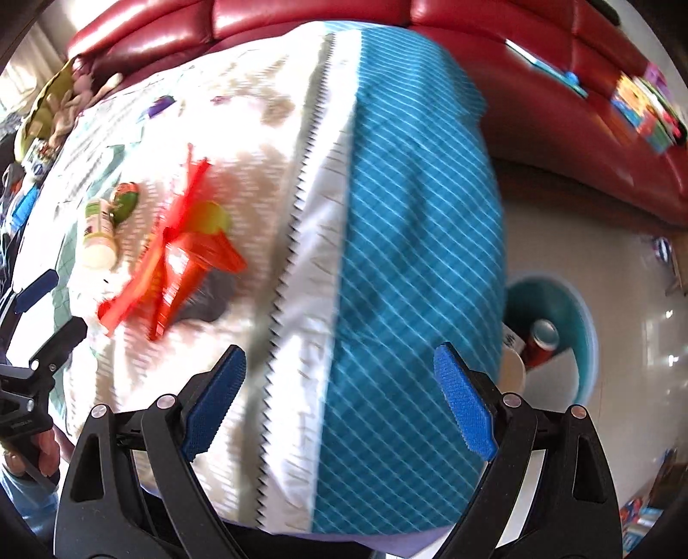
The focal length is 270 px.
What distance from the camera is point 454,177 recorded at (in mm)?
221

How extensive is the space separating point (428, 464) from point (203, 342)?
201 mm

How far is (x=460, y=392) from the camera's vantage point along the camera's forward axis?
82 mm

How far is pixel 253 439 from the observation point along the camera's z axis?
168mm

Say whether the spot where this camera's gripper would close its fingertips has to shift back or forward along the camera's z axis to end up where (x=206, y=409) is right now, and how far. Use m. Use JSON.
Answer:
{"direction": "back", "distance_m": 0.058}

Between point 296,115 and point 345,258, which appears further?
point 296,115

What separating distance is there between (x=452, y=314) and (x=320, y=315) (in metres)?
0.096

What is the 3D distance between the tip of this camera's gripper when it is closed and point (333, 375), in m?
0.057

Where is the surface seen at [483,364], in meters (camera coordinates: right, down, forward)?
(0.110, 0.067, 0.173)

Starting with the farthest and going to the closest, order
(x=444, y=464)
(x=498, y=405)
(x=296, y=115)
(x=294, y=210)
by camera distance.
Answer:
(x=296, y=115) → (x=294, y=210) → (x=444, y=464) → (x=498, y=405)

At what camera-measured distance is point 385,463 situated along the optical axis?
6.19 inches

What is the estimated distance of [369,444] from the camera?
6.36 inches

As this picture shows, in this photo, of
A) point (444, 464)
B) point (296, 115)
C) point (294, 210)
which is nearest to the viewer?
point (444, 464)

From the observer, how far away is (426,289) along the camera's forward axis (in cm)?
19.5

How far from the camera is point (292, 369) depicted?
180 mm

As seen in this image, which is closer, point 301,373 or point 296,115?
point 301,373

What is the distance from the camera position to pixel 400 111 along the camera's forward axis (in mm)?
244

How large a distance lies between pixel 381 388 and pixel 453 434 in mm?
70

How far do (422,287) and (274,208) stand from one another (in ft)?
0.475

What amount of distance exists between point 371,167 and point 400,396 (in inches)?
7.79

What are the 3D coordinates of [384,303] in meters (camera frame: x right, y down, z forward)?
(0.033, 0.020, 0.195)

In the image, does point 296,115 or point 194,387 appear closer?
point 194,387

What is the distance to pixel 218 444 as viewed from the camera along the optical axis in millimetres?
164

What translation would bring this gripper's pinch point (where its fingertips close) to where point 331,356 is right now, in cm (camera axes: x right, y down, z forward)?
(-0.7, 1.9, 5.2)

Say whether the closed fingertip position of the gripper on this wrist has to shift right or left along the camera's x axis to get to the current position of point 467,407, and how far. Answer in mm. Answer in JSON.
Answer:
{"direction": "right", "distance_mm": 42}

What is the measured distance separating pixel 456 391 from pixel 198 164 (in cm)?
26.7

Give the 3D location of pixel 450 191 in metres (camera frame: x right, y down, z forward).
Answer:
(0.101, -0.078, 0.218)
